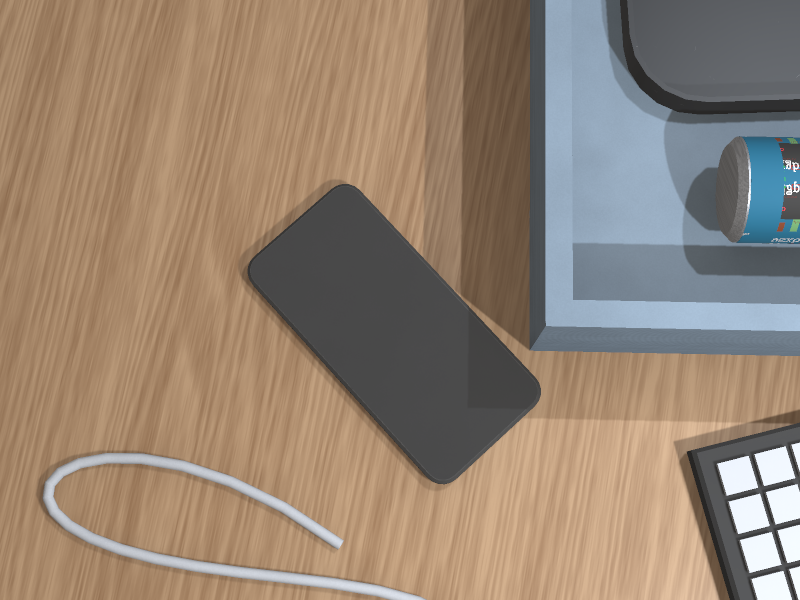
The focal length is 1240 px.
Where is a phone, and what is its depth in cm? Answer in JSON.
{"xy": [394, 333], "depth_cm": 63.2}
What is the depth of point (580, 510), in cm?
62.3
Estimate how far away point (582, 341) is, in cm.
60.5
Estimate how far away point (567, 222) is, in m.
0.573
